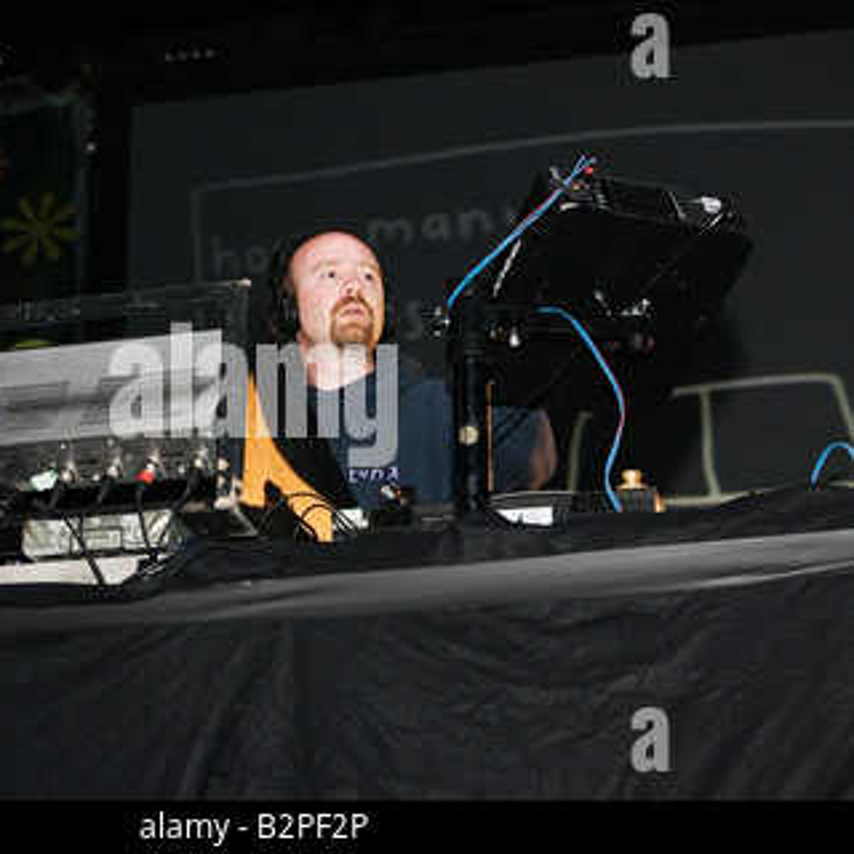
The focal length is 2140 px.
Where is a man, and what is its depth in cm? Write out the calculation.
Pixel: (364, 396)
Edges: (270, 270), (497, 492)
Size in pixels = sqrt((497 - 270)^2 + (492 - 270)^2) = 318 px
Physical size ≈ 62.5 cm
Depth = focal length * physical size / size in pixels = 2140 * 62.5 / 318 = 420.6 cm
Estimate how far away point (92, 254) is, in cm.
555.0
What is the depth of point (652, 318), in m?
3.341
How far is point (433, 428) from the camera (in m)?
4.194
